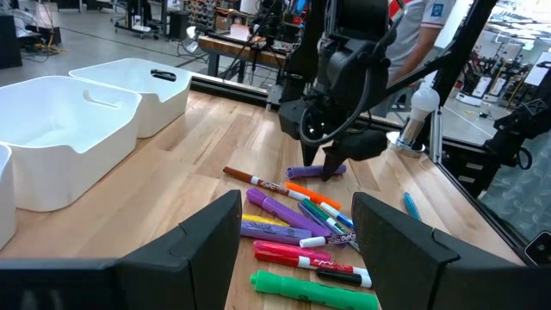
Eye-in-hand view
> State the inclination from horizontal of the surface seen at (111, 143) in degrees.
~86°
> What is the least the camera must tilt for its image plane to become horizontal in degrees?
~63°
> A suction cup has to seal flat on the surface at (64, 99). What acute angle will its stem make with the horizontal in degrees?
~3°
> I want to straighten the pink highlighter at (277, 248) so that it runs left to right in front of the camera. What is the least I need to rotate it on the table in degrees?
~0°
